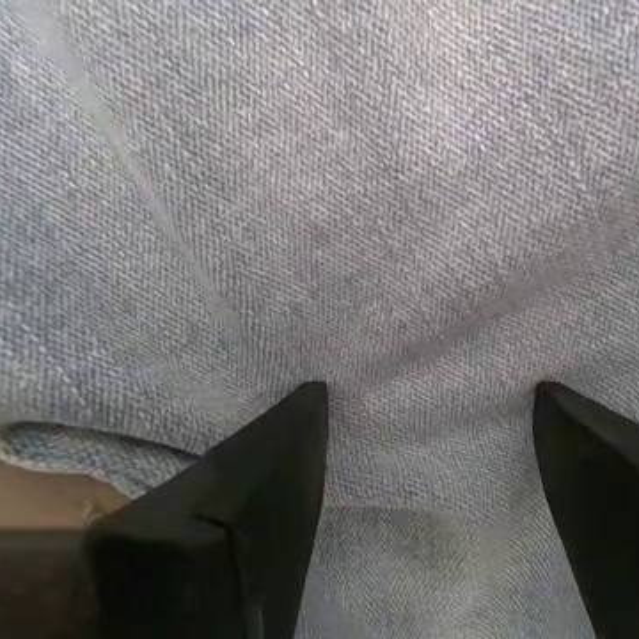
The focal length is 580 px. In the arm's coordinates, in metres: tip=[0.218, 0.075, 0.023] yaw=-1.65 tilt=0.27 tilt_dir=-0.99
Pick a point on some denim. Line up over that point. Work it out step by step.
Denim: pixel (398, 231)
Spot straight below the gripper: (433, 415)
Gap right in the image: about -0.009 m
Gap up in the image: about 0.035 m
Image right, in the arm's axes = (cos(yaw), sin(yaw)) = (cos(-1.65), sin(-1.65)) = (-0.079, -0.997)
Image up, in the arm's axes = (-sin(yaw), cos(yaw)) = (0.997, -0.079)
Move = gap right * image right + gap up * image up = -0.009 * (-0.079, -0.997) + 0.035 * (0.997, -0.079) = (0.036, 0.006) m
Target = tip + move = (0.218, 0.075) + (0.036, 0.006) = (0.254, 0.081) m
Distance to move = sqrt(0.036^2 + 0.006^2) = 0.036 m
Lined up before moving (within 0.02 m)? 0.036 >= 0.02, so no
